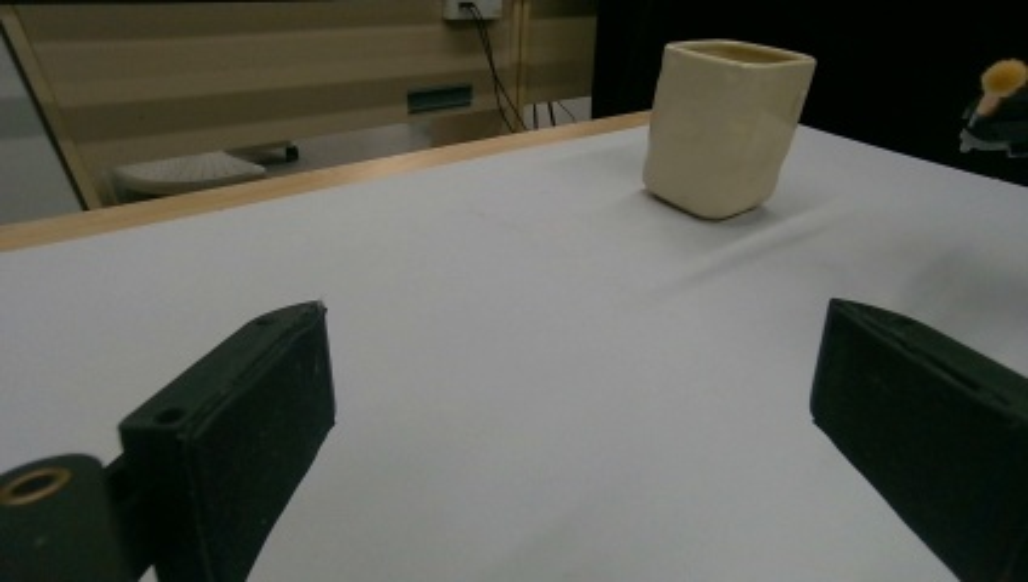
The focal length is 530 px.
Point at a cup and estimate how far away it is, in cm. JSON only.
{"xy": [733, 83], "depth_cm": 32.3}
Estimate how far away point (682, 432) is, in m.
0.214
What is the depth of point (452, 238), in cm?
34.2
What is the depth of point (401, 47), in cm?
139.4
